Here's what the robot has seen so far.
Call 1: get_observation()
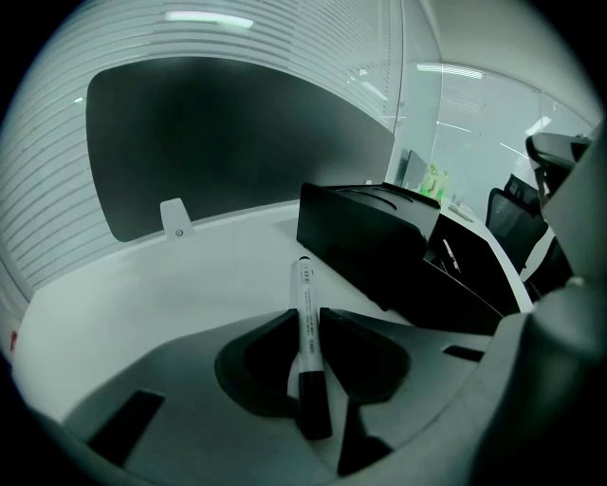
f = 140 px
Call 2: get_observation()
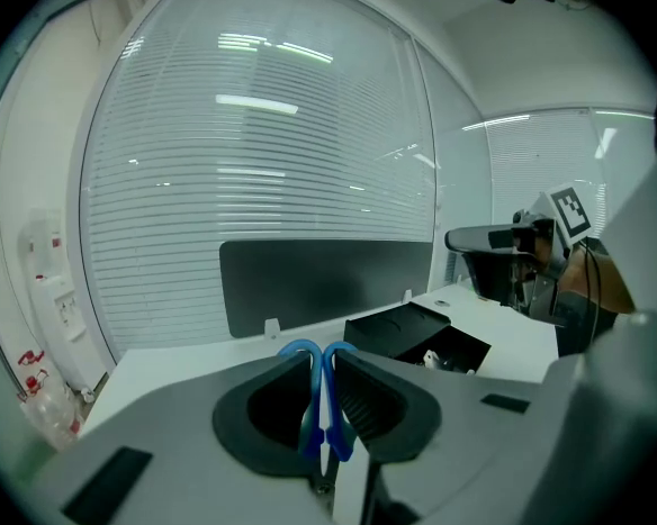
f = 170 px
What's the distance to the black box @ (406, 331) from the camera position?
0.350 m.
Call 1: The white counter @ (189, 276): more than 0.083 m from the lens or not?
Yes.
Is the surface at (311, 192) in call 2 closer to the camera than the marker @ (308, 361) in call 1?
No.
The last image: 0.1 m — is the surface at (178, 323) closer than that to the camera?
No.
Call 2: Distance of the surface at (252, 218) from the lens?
0.367 m.
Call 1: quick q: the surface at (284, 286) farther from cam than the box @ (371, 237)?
Yes.
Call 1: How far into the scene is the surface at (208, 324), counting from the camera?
0.091 m.
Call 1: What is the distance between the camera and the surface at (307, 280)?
0.123 m.
